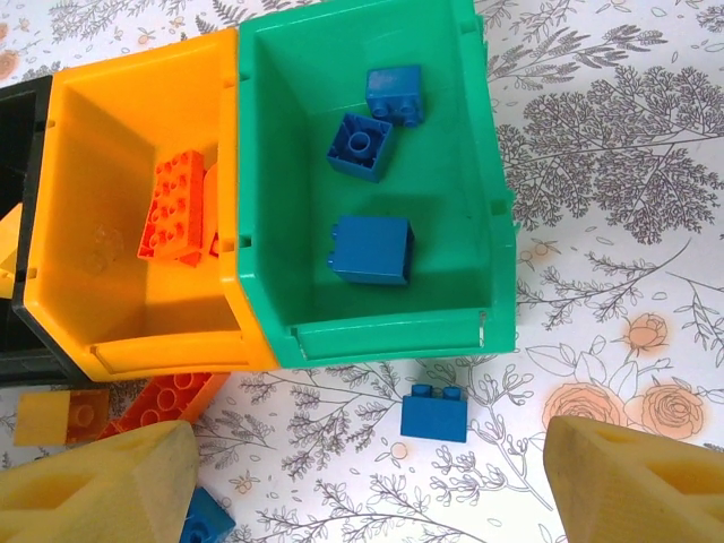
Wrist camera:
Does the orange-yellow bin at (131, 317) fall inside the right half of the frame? no
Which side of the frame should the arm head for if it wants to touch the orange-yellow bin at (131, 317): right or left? left
